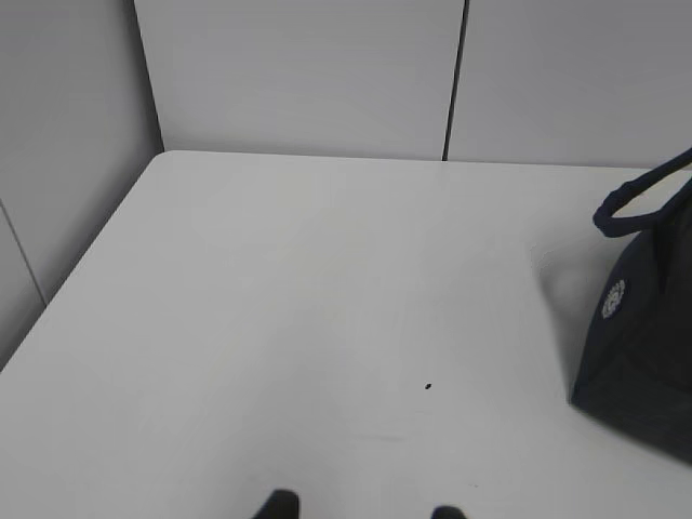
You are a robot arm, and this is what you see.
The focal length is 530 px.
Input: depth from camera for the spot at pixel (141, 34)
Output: 0.714 metres.
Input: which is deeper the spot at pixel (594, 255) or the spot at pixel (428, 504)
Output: The spot at pixel (594, 255).
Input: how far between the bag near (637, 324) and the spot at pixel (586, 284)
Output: 0.183 metres.
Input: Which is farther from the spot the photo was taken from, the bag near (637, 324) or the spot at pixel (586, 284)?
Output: The spot at pixel (586, 284).
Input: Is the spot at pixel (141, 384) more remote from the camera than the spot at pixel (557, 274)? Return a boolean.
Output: False
